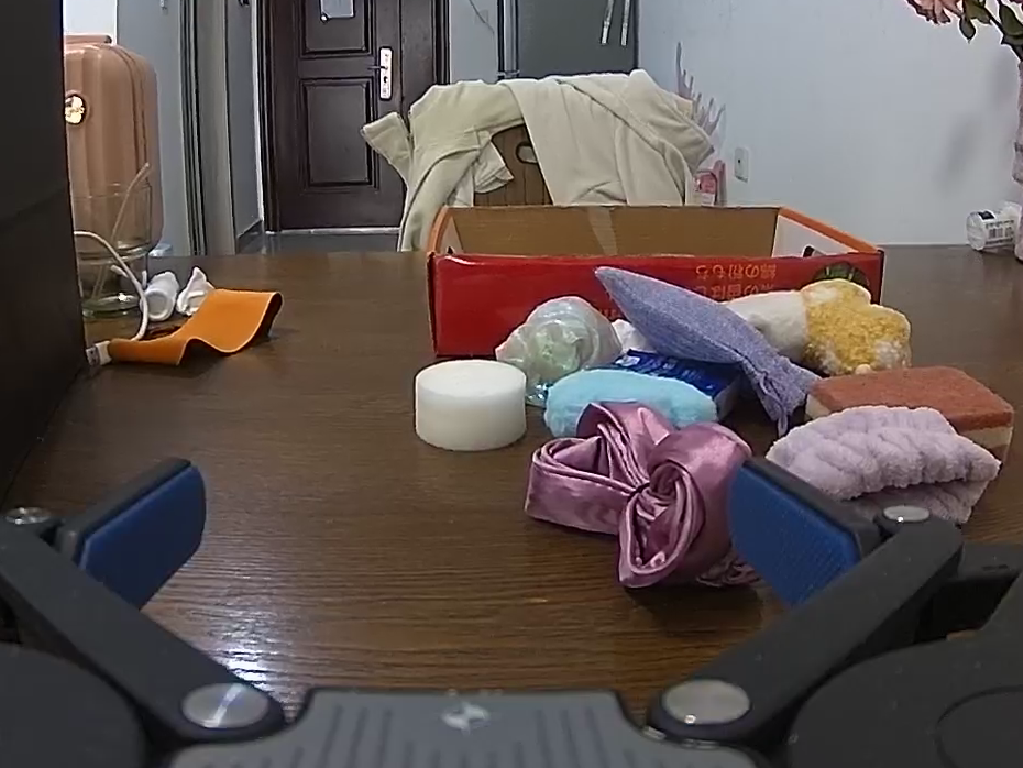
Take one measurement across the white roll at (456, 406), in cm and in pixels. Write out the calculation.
Physical size ≈ 5.6 cm
Edges: (415, 406), (525, 406)
Size in pixels = 525 − 415 = 110 px
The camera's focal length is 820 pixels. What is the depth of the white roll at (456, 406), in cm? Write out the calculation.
Distance from the camera = focal length × physical size ÷ size in pixels = 820 × 5.6 ÷ 110 = 41.7 cm
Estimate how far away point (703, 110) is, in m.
2.416
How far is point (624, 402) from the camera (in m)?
0.341
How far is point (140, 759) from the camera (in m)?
0.049
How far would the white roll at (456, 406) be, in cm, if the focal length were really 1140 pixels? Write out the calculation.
Distance from the camera = focal length × physical size ÷ size in pixels = 1140 × 5.6 ÷ 110 = 58.0 cm
